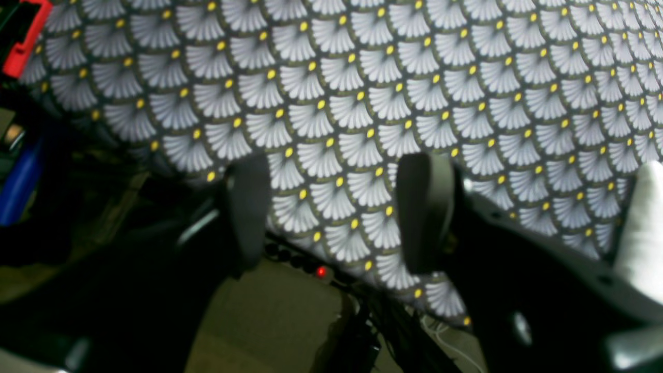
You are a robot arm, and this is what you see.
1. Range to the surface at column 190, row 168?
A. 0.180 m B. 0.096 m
A
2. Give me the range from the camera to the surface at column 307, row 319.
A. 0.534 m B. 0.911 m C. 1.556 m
B
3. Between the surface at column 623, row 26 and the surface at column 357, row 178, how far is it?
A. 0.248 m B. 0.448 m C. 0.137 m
A
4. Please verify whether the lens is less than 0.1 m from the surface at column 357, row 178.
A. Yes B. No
B
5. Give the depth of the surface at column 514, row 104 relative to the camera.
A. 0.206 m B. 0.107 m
A
